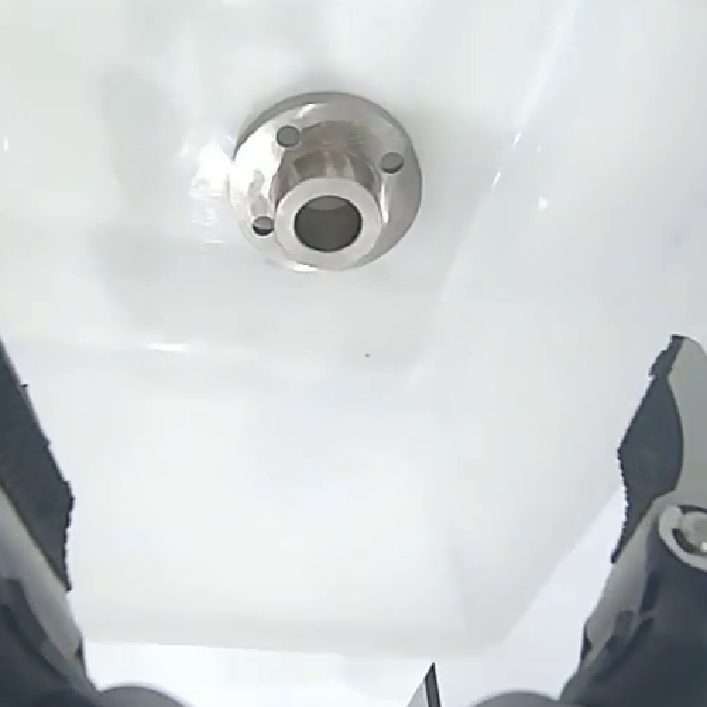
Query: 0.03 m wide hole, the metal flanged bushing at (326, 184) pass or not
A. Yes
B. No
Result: B
